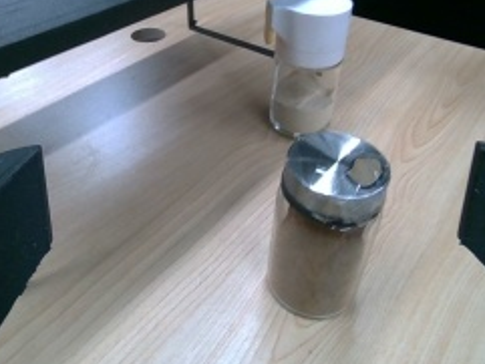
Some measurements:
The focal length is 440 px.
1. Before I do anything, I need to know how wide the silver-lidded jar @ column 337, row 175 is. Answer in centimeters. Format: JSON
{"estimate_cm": 5.6}
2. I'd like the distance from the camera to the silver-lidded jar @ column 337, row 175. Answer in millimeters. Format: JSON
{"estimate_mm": 264}
